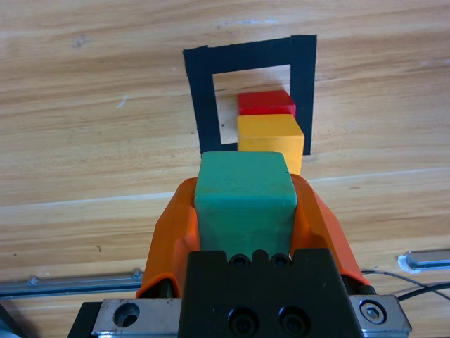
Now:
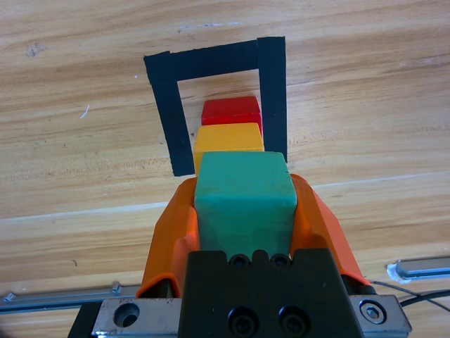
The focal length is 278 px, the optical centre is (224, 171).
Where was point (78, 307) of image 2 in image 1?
[99, 292]
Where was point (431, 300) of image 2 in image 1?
[437, 291]
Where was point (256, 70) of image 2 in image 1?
[288, 66]
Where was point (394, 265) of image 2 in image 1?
[405, 256]
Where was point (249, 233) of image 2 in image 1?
moved
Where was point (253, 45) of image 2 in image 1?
[286, 42]
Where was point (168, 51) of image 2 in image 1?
[206, 46]
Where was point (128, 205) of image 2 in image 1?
[155, 193]
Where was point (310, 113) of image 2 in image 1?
[335, 107]
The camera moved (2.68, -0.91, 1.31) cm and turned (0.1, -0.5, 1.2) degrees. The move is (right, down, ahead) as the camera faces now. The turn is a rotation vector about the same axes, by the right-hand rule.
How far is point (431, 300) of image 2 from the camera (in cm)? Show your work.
Same point in image 1: (437, 291)
Lens distortion: small
Corrected for the turn = (437, 291) rotated by (-0.1, 0.5, -1.2) degrees = (444, 288)
Shift in x = 444 − 431 = 13 px
Pixels from centre = 444 − 224 = 220 px
Depth = (focal length × move right − pixels from centre × move ahead) ÷ shift = (278 × 2.68 − 220 × 1.31) ÷ 13 = (745.04 − 288.2) ÷ 13 = 456.84 ÷ 13 = 35.1 cm
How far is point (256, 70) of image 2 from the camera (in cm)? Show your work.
Same point in image 1: (288, 66)
Lens distortion: small
Corrected for the turn = (288, 66) rotated by (-0.1, 0.5, -1.2) degrees = (288, 65)
Shift in x = 288 − 256 = 32 px
Pixels from centre = 288 − 224 = 64 px
Depth = (focal length × move right − pixels from centre × move ahead) ÷ shift = (278 × 2.68 − 64 × 1.31) ÷ 32 = (745.04 − 83.84) ÷ 32 = 661.2 ÷ 32 = 20.7 cm
